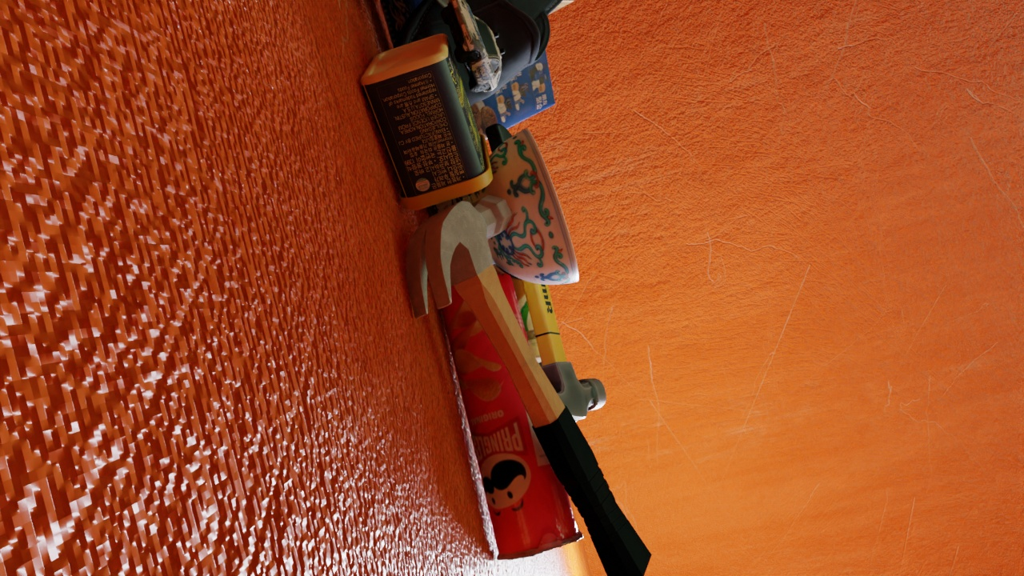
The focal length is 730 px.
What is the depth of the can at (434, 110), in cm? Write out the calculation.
Edge pixels: (401, 45), (454, 199)
Physical size parallel to the image plane ≈ 13.3 cm
Apparent size = sqrt((454 - 401)^2 + (199 - 45)^2) = 163 px
Depth = focal length * physical size / apparent size = 730 * 13.3 / 163 = 59.6 cm
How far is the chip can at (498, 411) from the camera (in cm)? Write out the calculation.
Edge pixels: (453, 294), (543, 552)
Physical size parallel to the image plane ≈ 23.3 cm
Apparent size = sqrt((543 - 453)^2 + (552 - 294)^2) = 273 px
Depth = focal length * physical size / apparent size = 730 * 23.3 / 273 = 62.3 cm
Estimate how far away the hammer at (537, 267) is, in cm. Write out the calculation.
Edge pixels: (494, 124), (584, 419)
Physical size parallel to the image plane ≈ 31.9 cm
Apparent size = sqrt((584 - 494)^2 + (419 - 124)^2) = 308 px
Depth = focal length * physical size / apparent size = 730 * 31.9 / 308 = 75.6 cm
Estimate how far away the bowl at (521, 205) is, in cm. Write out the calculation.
Edge pixels: (493, 124), (547, 284)
Physical size parallel to the image plane ≈ 15.2 cm
Apparent size = sqrt((547 - 493)^2 + (284 - 124)^2) = 169 px
Depth = focal length * physical size / apparent size = 730 * 15.2 / 169 = 65.7 cm
